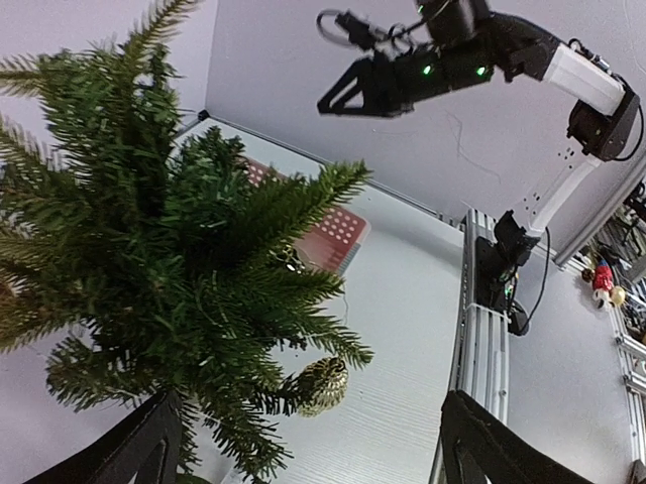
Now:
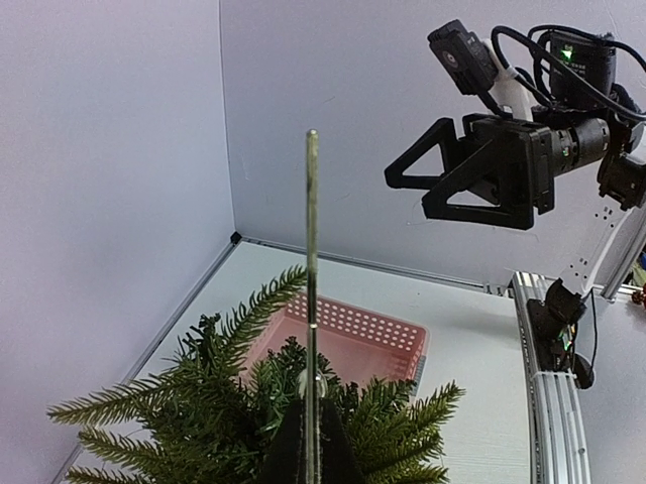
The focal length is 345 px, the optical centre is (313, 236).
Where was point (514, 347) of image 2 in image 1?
[453, 273]
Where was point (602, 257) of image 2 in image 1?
[557, 201]
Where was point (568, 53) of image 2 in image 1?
moved
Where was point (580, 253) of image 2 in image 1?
[536, 188]
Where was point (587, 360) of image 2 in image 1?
[526, 312]
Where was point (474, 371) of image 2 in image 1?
[408, 283]
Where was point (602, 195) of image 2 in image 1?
[568, 136]
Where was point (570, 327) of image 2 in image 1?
[512, 269]
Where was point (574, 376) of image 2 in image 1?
[509, 320]
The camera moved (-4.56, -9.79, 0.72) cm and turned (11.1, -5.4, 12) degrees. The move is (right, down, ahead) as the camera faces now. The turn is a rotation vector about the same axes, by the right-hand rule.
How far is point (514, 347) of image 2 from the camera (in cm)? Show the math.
In image 1: (453, 273)
Lens distortion: too large to triangulate
Depth ≈ 60.3 cm
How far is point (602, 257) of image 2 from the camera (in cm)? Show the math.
In image 1: (557, 201)
Lens distortion: too large to triangulate
Depth ≈ 45.4 cm
